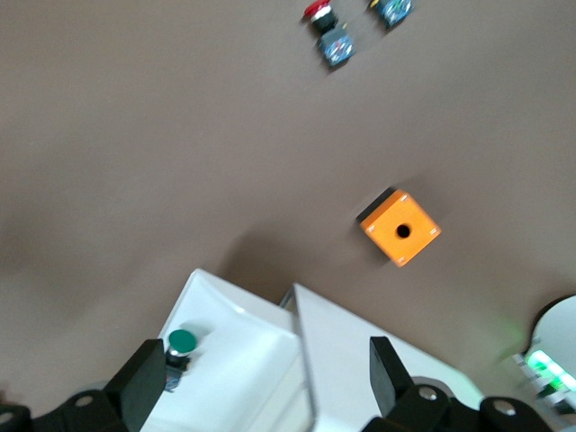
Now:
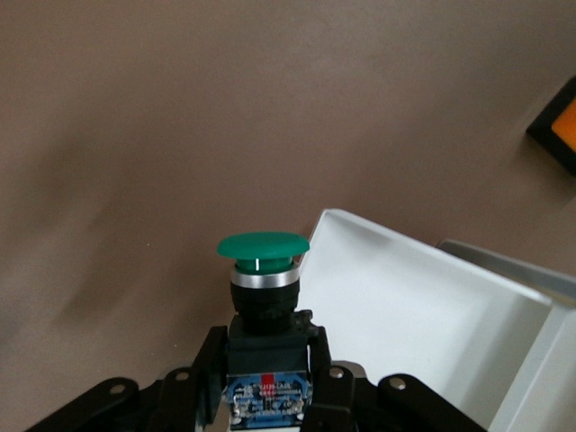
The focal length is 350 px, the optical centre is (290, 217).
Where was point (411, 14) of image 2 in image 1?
[281, 136]
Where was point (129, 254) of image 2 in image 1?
[88, 268]
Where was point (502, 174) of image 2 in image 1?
[338, 243]
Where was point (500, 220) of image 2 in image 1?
[335, 272]
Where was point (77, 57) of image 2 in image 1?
[58, 144]
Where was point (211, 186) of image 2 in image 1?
[143, 233]
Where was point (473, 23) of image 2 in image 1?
[324, 146]
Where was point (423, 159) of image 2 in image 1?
[284, 229]
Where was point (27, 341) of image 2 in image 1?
[21, 315]
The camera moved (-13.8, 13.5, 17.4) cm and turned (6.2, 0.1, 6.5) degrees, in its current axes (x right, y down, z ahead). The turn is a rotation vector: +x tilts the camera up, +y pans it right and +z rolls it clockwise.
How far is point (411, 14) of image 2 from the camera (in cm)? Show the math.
Same point in image 1: (281, 136)
Lens distortion: small
With the camera's turn undone = (281, 136) rotated by (-6.2, -0.1, -6.5) degrees = (274, 177)
Shift in y = 177 - 14 = 163 px
Pixels from centre = 177 - 217 = -40 px
Depth = (focal length × move down - pixels from centre × move ahead) / shift = (350 × 13.5 - (-40) × 17.4) / 163 = (4725 - (-696)) / 163 = 5421 / 163 = 33.3 cm
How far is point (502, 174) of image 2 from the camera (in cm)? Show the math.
Same point in image 1: (338, 243)
Lens distortion: small
With the camera's turn undone = (338, 243) rotated by (-6.2, -0.1, -6.5) degrees = (343, 276)
Shift in x = 343 - 502 = -159 px
Pixels from centre = 343 - 290 = 53 px
Depth = (focal length × move right - pixels from centre × move ahead) / shift = (350 × (-13.8) - 53 × 17.4) / (-159) = (-4830 - 922.2) / (-159) = -5752.2 / (-159) = 36.2 cm
